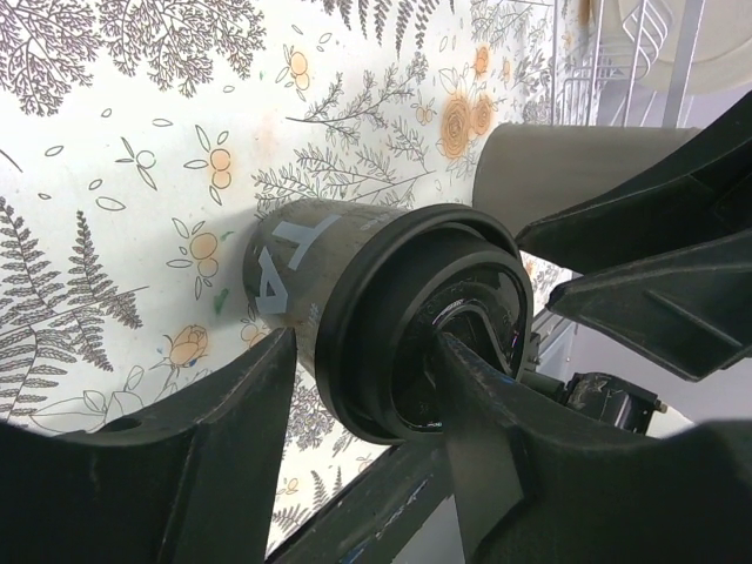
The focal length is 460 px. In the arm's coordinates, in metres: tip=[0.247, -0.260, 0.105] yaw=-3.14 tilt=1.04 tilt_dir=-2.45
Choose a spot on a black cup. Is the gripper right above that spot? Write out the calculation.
Black cup: at (367, 281)
Spot straight below the gripper: (362, 341)
Gap right in the picture ≈ -0.002 m
Gap up in the picture ≈ 0.022 m
Picture right, in the arm's axes = (cos(yaw), sin(yaw)) = (cos(-3.14), sin(-3.14)) = (-1.000, -0.002)
Picture up, in the arm's axes = (-sin(yaw), cos(yaw)) = (0.002, -1.000)
Move = gap right · picture right + gap up · picture up = -0.002 · (-1.000, -0.002) + 0.022 · (0.002, -1.000) = (0.002, -0.022) m
New position = tip + move = (0.247, -0.260) + (0.002, -0.022) = (0.249, -0.282) m
Length of the move = √(0.002² + (-0.022)²) = 0.022 m
Lined up (within 0.02 m)? 0.022 ≥ 0.02, so no
